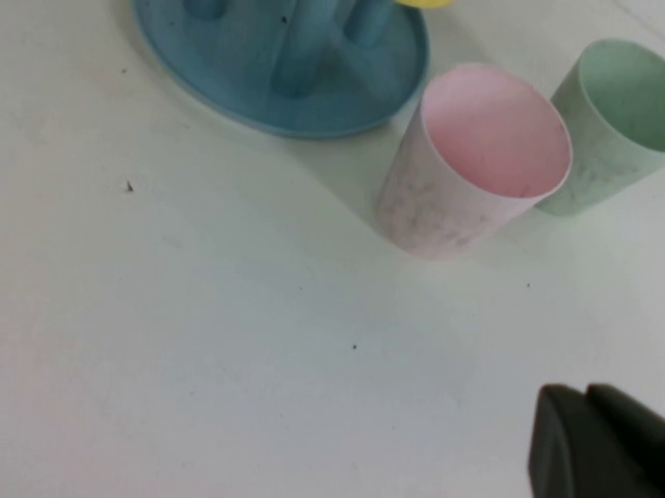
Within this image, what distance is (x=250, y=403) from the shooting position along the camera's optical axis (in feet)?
0.959

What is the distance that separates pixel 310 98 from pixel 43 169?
154mm

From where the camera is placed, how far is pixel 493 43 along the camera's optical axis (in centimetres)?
45.7

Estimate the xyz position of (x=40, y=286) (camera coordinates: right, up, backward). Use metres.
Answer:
(-0.131, -0.011, -0.287)

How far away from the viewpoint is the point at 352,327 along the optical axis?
324mm

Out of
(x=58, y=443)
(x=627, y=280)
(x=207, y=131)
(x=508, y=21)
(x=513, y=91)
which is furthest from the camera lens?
(x=508, y=21)

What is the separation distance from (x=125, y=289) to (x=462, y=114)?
7.54 inches

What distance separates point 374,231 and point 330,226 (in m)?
0.026

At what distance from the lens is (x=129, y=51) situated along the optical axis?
1.170ft

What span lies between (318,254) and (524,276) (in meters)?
0.126

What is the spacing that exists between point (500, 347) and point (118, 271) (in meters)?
0.203

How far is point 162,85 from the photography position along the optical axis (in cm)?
35.4

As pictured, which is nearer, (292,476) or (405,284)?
(292,476)

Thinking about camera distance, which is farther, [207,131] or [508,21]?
[508,21]

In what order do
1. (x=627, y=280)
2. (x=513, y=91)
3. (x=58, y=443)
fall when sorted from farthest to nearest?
(x=627, y=280)
(x=513, y=91)
(x=58, y=443)

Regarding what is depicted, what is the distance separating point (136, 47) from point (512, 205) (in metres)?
0.228

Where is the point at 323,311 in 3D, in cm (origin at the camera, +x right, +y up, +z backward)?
(-0.4, -2.5, -32.3)

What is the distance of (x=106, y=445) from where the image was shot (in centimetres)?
26.7

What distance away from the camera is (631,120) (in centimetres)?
37.9

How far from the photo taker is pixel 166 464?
27.1 centimetres

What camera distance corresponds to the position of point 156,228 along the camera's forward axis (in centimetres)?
31.6

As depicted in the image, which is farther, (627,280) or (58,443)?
(627,280)

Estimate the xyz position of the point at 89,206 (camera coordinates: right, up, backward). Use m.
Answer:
(-0.118, 0.027, -0.310)
